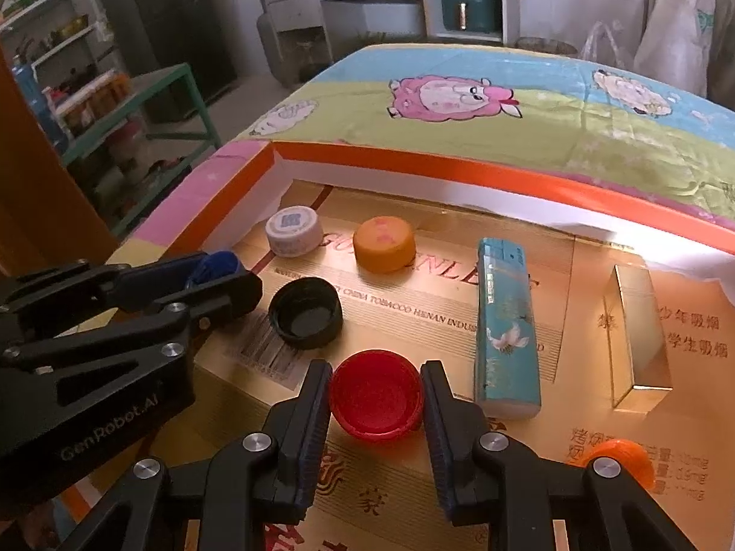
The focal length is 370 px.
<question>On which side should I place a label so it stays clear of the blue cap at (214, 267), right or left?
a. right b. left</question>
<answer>a.</answer>
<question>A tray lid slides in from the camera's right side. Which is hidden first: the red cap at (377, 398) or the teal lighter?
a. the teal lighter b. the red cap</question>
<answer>a.</answer>
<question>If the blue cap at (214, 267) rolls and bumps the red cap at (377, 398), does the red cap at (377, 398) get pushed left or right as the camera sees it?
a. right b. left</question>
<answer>a.</answer>
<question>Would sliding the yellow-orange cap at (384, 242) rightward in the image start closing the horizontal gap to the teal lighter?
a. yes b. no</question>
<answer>a.</answer>
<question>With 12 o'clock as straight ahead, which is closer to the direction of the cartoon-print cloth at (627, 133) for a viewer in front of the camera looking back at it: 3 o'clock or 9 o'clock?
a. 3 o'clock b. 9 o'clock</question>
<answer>b.</answer>
